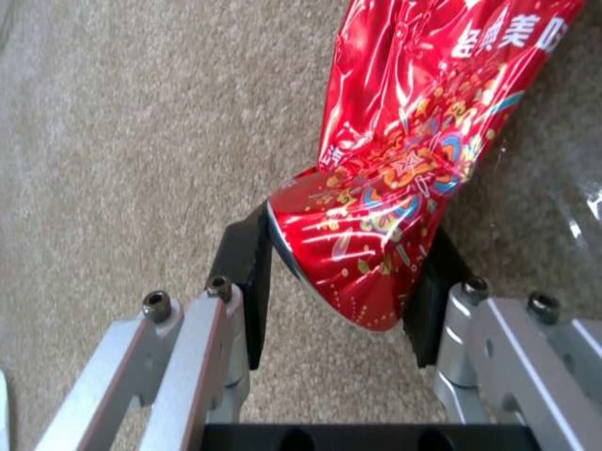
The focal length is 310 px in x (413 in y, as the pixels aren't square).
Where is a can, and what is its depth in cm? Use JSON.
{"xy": [364, 238], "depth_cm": 8.2}
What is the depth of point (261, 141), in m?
0.167
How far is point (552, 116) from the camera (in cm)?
9.9
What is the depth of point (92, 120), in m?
0.279
